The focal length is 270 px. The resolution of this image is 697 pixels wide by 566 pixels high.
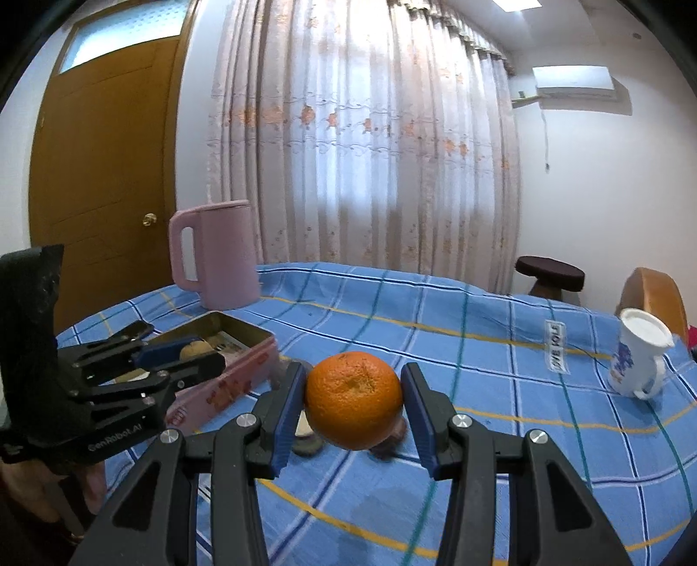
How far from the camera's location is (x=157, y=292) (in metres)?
0.499

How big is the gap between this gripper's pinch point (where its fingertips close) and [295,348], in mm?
252

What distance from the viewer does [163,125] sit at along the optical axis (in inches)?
29.76

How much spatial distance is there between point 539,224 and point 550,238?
0.526 ft

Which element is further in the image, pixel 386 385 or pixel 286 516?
pixel 286 516

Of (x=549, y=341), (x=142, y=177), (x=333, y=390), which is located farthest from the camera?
(x=142, y=177)

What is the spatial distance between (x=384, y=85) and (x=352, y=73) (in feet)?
0.632

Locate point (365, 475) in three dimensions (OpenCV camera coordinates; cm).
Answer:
(1.1, 14.2, 18.2)

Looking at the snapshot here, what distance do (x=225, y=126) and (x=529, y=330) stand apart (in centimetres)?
118.5

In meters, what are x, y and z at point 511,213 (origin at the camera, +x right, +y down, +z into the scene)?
(1.411, -0.758, 1.973)

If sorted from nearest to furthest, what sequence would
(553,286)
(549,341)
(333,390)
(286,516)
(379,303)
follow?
(333,390), (286,516), (549,341), (379,303), (553,286)

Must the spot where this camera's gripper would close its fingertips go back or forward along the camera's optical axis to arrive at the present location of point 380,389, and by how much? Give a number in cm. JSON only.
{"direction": "back", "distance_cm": 2.4}

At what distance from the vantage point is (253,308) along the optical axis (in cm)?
49.9

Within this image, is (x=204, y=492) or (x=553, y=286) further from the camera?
(x=553, y=286)

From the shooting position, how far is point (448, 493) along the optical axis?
158mm

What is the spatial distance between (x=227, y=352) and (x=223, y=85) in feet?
3.576

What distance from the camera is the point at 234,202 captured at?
0.456 meters

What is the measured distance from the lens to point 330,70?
38.29 inches

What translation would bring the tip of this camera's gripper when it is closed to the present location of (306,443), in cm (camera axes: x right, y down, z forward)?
(-3.8, 8.2, 6.6)

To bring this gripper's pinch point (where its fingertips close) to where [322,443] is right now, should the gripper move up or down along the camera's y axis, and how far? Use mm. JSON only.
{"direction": "down", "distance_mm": 89}

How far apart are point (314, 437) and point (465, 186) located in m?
1.904

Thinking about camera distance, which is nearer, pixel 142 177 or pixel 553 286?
pixel 142 177

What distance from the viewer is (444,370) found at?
31.2 cm

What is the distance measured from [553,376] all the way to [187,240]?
128.6 centimetres

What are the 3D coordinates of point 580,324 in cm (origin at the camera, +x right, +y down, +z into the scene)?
(36.3, 3.9, 30.5)

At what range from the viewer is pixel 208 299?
1.619ft

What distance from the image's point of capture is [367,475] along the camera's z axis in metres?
0.182
